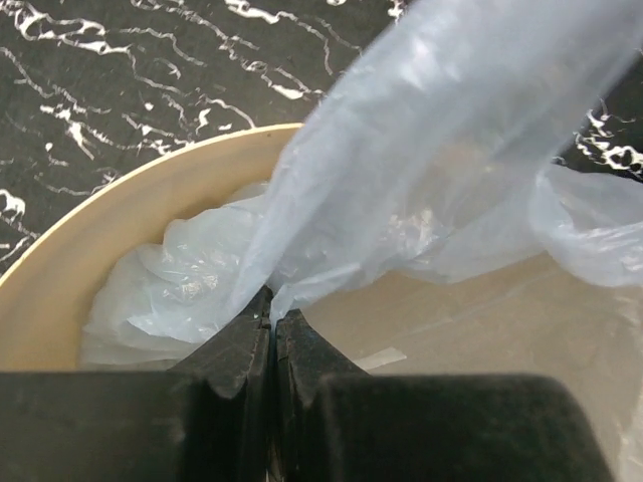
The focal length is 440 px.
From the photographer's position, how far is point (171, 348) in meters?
0.146

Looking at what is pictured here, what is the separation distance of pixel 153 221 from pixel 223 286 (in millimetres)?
33

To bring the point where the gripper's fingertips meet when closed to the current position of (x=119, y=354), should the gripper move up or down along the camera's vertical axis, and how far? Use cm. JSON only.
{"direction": "down", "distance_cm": 2.2}

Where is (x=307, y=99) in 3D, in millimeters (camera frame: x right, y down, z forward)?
(-13, -124, 385)

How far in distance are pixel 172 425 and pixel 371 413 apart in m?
0.015

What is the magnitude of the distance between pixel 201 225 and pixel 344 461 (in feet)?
0.421

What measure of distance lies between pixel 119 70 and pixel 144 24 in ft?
0.157

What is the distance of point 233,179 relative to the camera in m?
0.147

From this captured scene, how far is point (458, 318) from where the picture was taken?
0.190 metres

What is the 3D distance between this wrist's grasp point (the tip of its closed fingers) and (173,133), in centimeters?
26.6

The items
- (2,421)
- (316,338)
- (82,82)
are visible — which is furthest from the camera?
(82,82)

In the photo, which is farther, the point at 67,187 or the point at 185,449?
the point at 67,187

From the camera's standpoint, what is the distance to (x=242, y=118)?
1.226ft

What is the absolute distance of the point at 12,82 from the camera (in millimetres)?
345

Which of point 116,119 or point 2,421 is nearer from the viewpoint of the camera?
point 2,421

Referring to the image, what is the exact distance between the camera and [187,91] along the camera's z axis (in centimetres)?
36.9

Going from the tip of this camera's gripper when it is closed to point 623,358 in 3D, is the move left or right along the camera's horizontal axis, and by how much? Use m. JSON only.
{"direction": "right", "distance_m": 0.115}

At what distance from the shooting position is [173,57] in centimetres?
37.0

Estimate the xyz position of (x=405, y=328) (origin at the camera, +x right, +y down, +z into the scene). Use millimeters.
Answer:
(37, 39, 198)

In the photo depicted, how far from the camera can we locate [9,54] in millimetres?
347

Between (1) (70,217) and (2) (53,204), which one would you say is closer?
(1) (70,217)

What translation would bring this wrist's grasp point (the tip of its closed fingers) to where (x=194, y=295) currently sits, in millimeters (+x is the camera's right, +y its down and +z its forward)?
(-26, 0, -4)

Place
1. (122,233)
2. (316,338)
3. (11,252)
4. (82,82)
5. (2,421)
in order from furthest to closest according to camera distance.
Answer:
(82,82), (11,252), (122,233), (316,338), (2,421)

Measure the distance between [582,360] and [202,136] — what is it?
0.313 metres

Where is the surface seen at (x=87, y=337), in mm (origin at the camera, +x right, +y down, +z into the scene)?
(-87, 36, 153)

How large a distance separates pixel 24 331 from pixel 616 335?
19.2 cm

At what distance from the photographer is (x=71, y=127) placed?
35.0 cm
